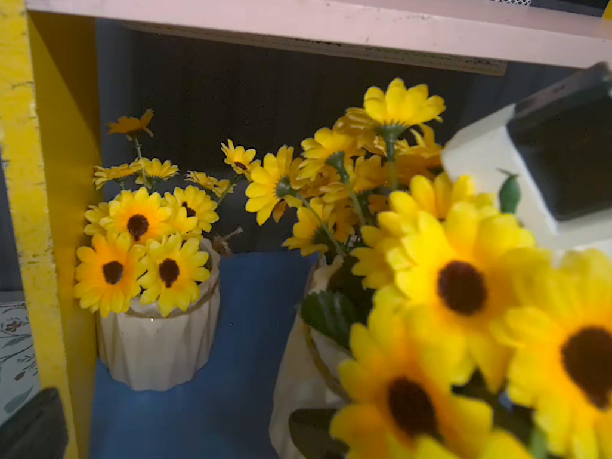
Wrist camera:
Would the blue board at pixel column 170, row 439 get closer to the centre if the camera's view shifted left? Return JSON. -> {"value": "yes"}
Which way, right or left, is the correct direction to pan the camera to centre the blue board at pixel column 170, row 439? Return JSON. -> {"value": "left"}
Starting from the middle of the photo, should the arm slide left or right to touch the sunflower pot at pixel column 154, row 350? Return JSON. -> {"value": "left"}
